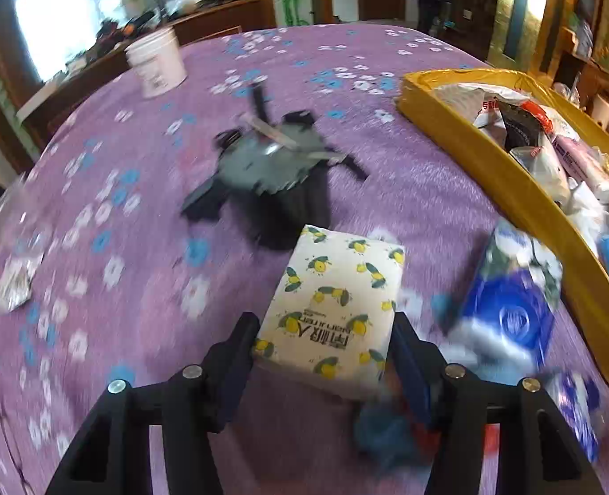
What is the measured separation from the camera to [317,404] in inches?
4.42

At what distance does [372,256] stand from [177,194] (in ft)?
0.53

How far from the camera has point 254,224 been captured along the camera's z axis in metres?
0.14

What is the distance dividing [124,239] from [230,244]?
0.333 feet

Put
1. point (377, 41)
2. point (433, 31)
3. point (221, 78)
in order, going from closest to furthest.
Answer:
1. point (221, 78)
2. point (377, 41)
3. point (433, 31)

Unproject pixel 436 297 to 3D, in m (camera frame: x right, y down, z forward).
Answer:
(0.072, 0.028, 0.135)

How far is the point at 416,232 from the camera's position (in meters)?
0.16

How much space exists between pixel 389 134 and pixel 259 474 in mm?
256

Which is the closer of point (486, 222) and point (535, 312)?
point (535, 312)

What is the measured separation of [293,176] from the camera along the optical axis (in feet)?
0.40

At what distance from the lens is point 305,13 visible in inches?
36.45

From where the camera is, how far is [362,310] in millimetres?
106

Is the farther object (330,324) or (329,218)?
(329,218)

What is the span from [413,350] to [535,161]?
0.15 metres

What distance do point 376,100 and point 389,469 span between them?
30.8cm

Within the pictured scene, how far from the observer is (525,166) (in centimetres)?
13.2

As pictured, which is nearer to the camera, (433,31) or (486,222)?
(486,222)

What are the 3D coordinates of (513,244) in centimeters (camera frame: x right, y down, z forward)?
(11.3, -0.2, 11.6)

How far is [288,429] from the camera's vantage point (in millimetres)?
107

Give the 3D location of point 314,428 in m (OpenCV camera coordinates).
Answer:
(0.003, 0.083, 0.106)

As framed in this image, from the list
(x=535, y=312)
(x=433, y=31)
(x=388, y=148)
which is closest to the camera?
(x=535, y=312)

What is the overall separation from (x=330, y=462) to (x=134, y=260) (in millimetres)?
180

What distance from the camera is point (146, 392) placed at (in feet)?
0.22
